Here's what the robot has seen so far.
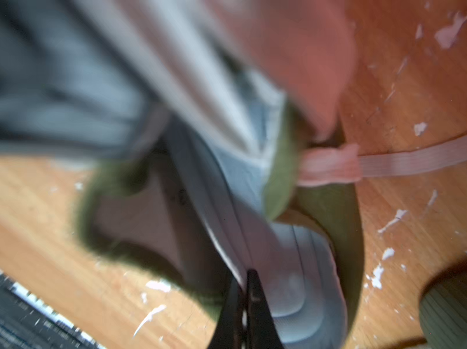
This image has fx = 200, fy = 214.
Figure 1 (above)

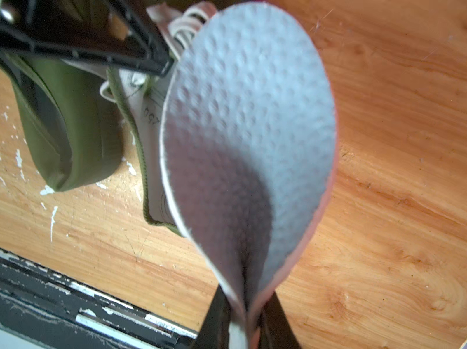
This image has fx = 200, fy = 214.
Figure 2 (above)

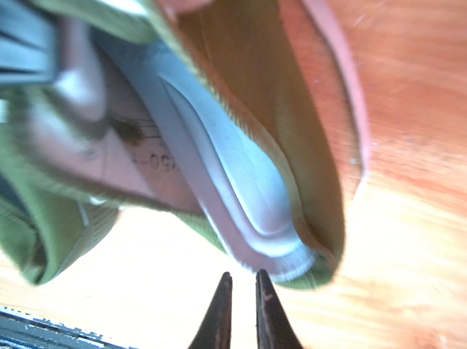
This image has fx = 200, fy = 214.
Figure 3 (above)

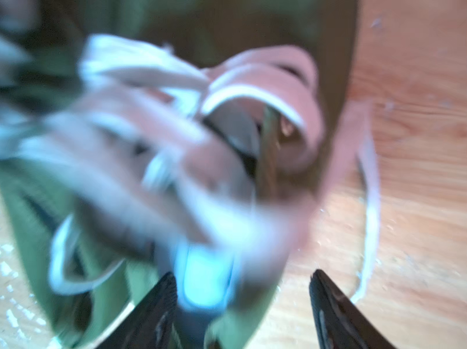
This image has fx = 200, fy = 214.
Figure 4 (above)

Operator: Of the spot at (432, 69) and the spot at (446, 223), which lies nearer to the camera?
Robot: The spot at (432, 69)
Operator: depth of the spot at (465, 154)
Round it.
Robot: About 11 centimeters
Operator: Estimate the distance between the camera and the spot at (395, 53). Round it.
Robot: About 10 centimeters
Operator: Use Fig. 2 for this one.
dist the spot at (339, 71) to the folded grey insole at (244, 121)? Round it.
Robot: About 17 centimeters
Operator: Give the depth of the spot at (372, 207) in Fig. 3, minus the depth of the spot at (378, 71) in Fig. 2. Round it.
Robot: -4 centimeters
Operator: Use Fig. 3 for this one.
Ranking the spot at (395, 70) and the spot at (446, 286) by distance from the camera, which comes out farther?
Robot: The spot at (446, 286)
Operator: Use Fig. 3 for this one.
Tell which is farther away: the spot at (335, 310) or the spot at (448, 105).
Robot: The spot at (335, 310)
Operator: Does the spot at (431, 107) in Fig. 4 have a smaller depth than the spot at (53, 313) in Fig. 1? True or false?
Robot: True
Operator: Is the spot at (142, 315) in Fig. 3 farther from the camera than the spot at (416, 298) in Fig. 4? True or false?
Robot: True
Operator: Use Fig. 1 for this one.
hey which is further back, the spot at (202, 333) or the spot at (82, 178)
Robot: The spot at (202, 333)
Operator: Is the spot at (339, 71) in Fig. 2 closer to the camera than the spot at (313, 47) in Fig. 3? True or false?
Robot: False
